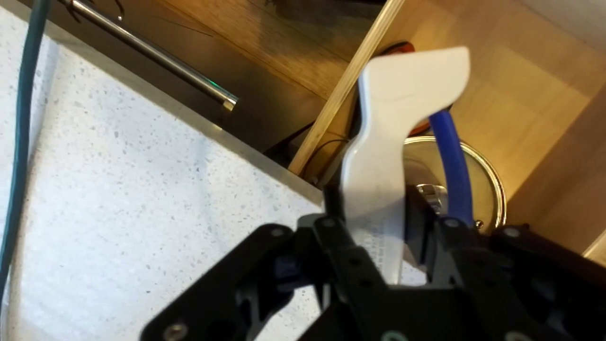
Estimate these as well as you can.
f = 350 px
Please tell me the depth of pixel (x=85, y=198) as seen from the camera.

~28.6 centimeters

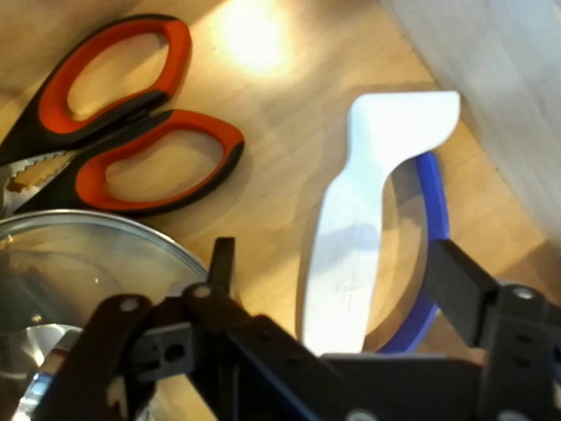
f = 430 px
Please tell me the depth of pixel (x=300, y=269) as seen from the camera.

~22.4 centimeters

